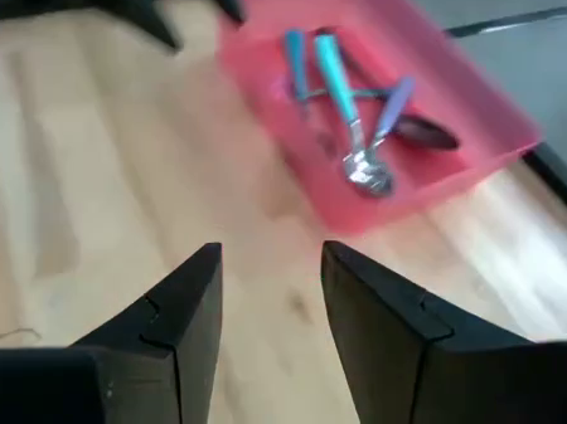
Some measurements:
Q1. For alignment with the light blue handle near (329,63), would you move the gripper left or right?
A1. Right, I think.

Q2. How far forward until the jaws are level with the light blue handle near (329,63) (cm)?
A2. Around 33.6 cm forward.

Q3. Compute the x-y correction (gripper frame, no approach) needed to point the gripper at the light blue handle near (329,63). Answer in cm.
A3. Move 7.1 cm right and 3.7 cm up.

